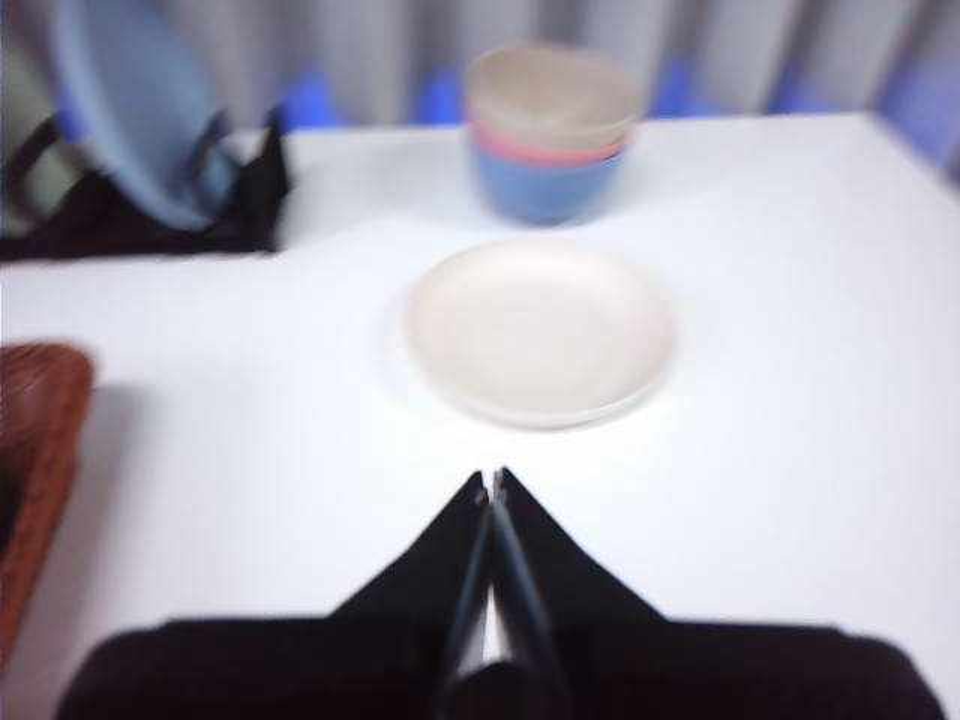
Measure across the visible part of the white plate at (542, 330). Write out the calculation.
Real size ≈ 19.2 cm
Opposite edges: (408, 333), (672, 333)
Size in the image = 672 - 408 = 264 px
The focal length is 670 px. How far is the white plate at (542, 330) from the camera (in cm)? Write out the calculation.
Depth = focal length × real size / size in the image = 670 × 19.2 / 264 = 48.7 cm
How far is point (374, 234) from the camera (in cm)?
62.2
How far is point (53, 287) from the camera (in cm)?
55.1
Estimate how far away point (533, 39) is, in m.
0.729
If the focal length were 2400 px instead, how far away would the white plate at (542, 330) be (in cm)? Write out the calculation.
Depth = focal length × real size / size in the image = 2400 × 19.2 / 264 = 174.5 cm
